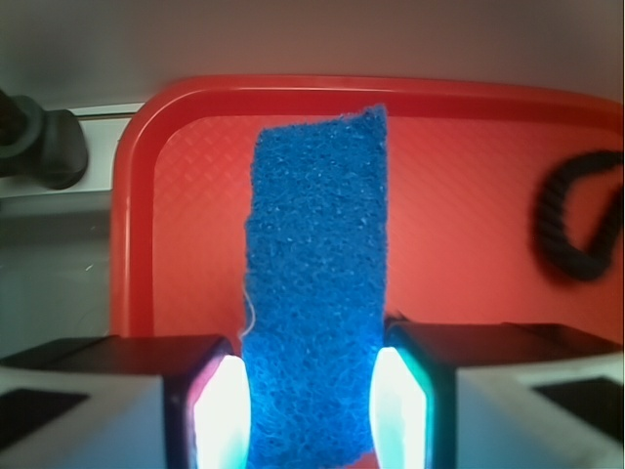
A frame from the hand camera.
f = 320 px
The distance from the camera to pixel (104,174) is 206 millimeters.
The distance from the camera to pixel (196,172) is 203 millimeters.
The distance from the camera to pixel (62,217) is 202 millimeters.
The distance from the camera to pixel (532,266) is 219 millimeters.
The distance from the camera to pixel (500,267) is 215 millimeters.
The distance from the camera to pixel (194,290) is 194 millimeters.
